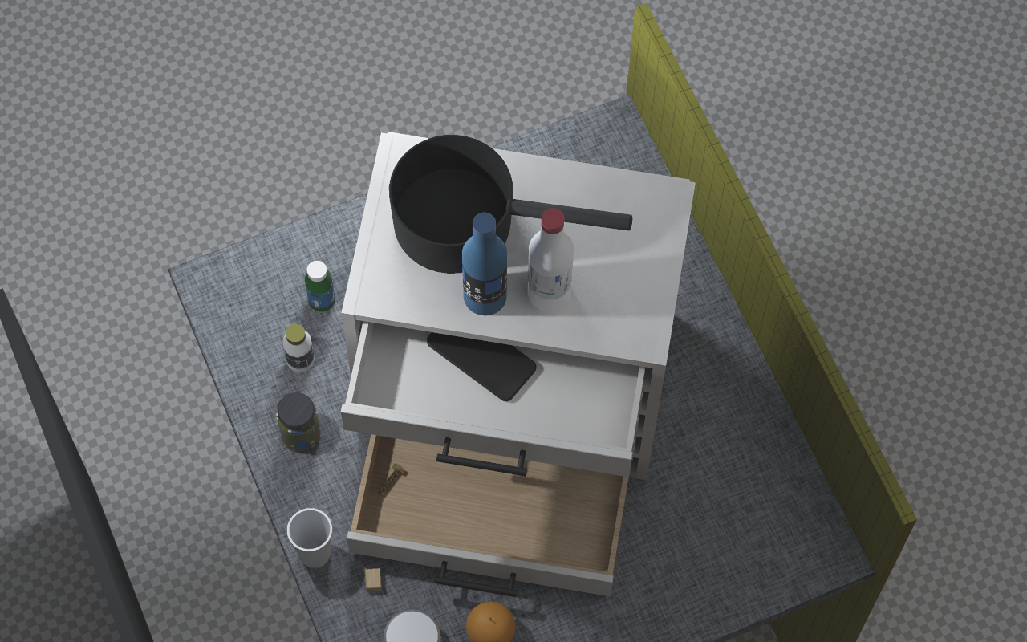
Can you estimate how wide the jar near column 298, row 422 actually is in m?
0.06
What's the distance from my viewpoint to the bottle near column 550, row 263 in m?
3.15
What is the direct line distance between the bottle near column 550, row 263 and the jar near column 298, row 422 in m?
0.63
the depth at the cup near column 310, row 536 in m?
3.62
